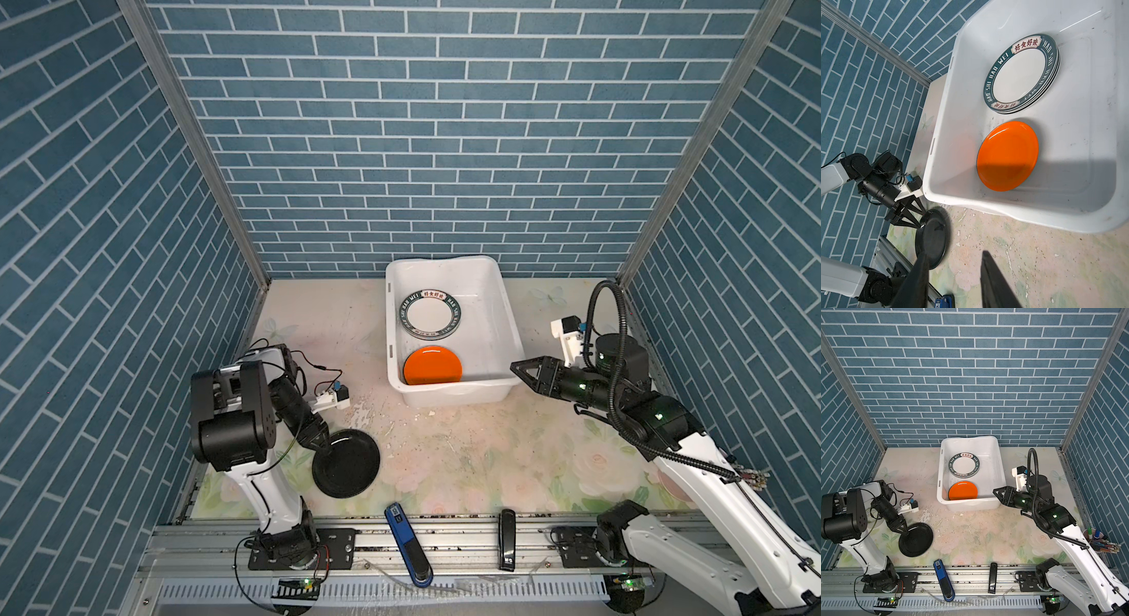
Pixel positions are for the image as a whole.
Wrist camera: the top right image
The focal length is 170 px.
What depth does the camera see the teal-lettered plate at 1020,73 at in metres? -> 0.419 m
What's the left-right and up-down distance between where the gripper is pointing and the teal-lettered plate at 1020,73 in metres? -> 0.173 m right, 0.075 m up
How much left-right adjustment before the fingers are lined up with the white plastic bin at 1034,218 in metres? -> 0.091 m right
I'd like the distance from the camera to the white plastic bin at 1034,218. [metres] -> 0.188 m
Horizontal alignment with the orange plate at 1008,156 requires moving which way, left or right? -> Right
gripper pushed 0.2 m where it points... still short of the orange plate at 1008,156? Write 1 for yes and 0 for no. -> 1
